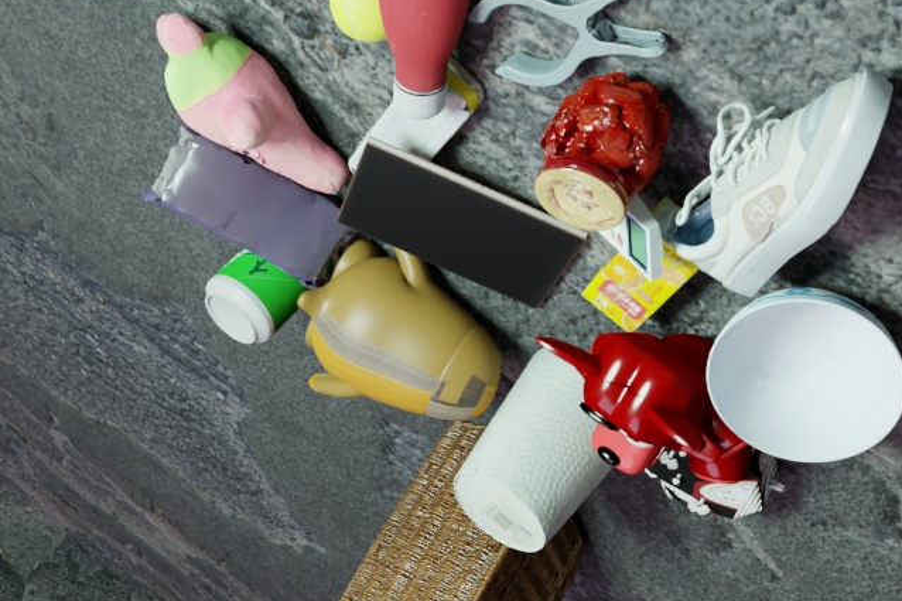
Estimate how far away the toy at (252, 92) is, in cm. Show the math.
Edge pixels: (157, 20), (343, 187)
Physical size: about 24.1 cm
Size in pixels = sqrt((343 - 157)^2 + (187 - 20)^2) = 250 px
Focal length: about 1300 px
Depth = focal length * physical size / size in pixels = 1300 * 24.1 / 250 = 125.3 cm
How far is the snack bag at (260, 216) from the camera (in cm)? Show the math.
Edge pixels: (166, 159), (339, 250)
Physical size: about 19.6 cm
Size in pixels = sqrt((339 - 166)^2 + (250 - 159)^2) = 195 px
Depth = focal length * physical size / size in pixels = 1300 * 19.6 / 195 = 130.7 cm
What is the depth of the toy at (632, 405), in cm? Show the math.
Edge pixels: (537, 338), (755, 470)
Physical size: about 20.8 cm
Size in pixels = sqrt((755 - 537)^2 + (470 - 338)^2) = 255 px
Depth = focal length * physical size / size in pixels = 1300 * 20.8 / 255 = 106.0 cm
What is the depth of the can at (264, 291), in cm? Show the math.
Edge pixels: (210, 277), (286, 321)
Physical size: about 9.4 cm
Size in pixels = sqrt((286 - 210)^2 + (321 - 277)^2) = 88 px
Depth = focal length * physical size / size in pixels = 1300 * 9.4 / 88 = 138.9 cm
